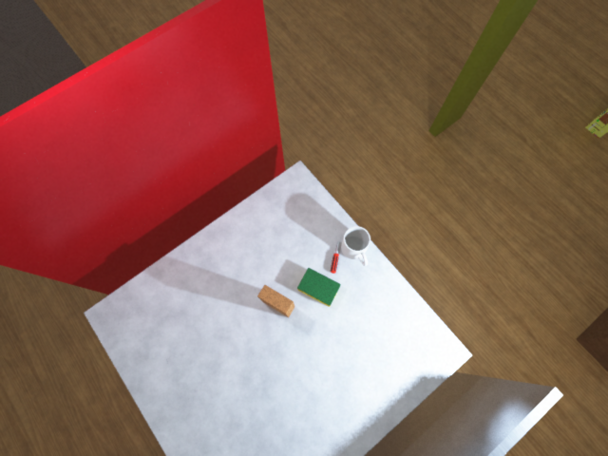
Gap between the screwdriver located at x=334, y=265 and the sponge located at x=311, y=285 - 2 centimeters
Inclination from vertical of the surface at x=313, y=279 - 90°
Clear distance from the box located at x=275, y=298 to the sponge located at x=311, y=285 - 5 centimeters
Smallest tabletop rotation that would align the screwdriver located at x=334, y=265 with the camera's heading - 14°
